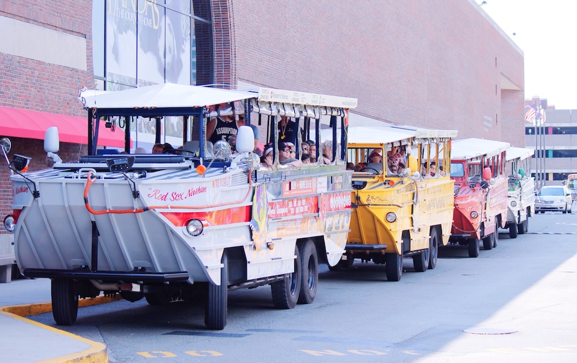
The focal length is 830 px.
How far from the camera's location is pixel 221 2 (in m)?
24.6

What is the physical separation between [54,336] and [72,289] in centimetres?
170

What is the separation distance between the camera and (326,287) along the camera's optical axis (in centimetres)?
1570

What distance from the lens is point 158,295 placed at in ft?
37.6

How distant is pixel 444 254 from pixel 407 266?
4112 mm

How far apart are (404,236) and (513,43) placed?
64440 millimetres

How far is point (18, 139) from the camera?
1647 centimetres

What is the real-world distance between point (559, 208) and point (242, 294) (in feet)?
134

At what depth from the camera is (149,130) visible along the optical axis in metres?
11.7

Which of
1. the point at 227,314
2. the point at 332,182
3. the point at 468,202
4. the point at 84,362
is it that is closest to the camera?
the point at 84,362

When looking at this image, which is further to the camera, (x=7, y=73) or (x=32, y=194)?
(x=7, y=73)

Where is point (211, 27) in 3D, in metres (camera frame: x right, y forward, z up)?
(-2.32, 24.89, 4.62)

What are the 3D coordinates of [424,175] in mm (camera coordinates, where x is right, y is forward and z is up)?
(3048, 18547, 129)

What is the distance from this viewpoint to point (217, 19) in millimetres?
24750

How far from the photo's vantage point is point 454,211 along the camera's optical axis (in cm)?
2158

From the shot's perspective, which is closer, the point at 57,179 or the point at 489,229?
the point at 57,179

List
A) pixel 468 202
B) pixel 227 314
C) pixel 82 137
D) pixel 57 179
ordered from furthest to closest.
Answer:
pixel 468 202, pixel 82 137, pixel 227 314, pixel 57 179

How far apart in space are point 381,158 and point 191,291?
6760 mm

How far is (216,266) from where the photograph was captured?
984cm

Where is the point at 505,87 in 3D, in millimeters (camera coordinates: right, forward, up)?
(20356, 77688, 8836)

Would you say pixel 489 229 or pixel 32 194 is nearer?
pixel 32 194

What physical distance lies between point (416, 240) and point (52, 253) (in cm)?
886

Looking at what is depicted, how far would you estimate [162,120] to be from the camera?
1140 cm
